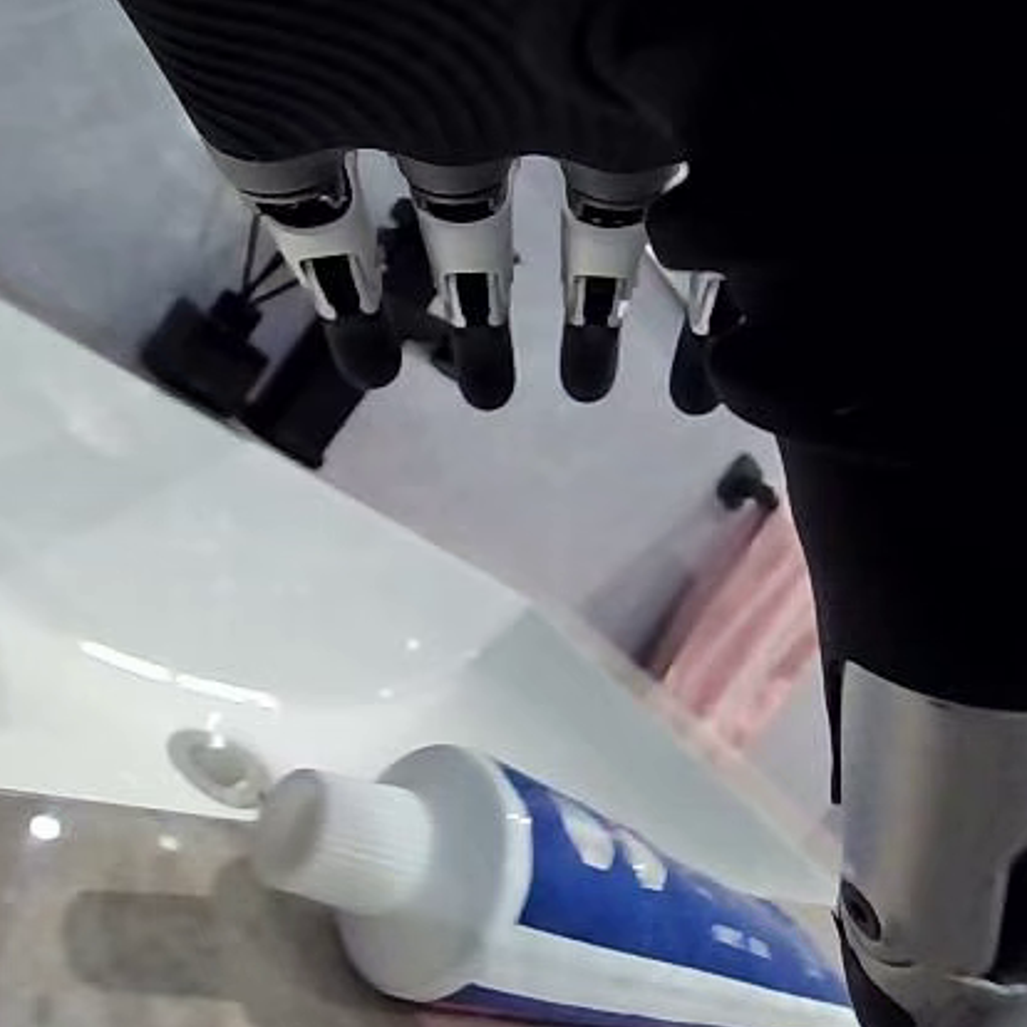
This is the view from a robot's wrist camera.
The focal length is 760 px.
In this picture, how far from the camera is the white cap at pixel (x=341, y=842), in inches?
3.1 in
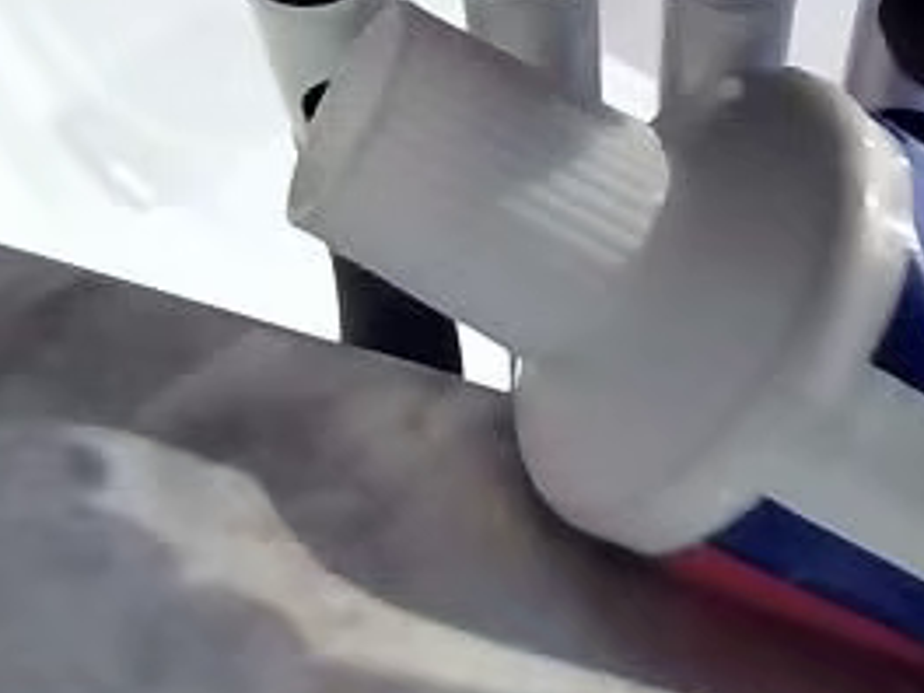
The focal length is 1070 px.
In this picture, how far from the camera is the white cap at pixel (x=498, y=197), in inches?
3.0 in
